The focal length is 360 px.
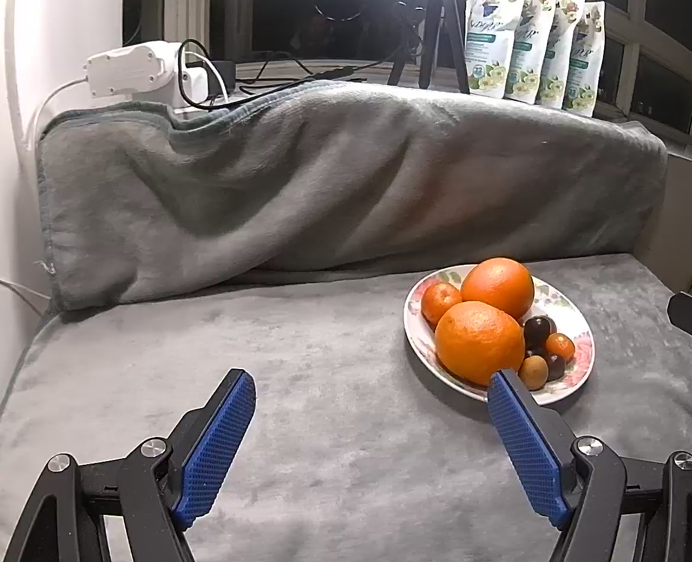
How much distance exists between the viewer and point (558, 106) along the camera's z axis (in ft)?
1.57

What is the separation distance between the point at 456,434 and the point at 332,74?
433mm

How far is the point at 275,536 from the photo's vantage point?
177 millimetres

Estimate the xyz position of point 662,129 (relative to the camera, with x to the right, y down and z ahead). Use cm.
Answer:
(145.7, -71.2, 109.2)

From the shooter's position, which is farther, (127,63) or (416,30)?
(416,30)

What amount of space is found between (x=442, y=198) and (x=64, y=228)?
39.7cm

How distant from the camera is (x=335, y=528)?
0.600 feet

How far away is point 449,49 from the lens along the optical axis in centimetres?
38.4

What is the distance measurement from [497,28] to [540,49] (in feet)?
0.26

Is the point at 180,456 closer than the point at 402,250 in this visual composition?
Yes

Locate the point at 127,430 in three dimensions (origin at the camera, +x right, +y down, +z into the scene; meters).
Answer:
(-0.173, 0.116, 0.230)

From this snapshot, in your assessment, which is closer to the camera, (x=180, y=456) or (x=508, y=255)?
(x=180, y=456)

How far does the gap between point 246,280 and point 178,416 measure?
6.80 inches

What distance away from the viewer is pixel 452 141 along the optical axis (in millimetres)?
324

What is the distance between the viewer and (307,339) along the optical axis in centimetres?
31.9

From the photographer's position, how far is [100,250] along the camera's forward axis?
0.32 meters

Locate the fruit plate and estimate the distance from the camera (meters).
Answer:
[579, 357], 0.261 meters

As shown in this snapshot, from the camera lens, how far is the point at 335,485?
0.21 metres
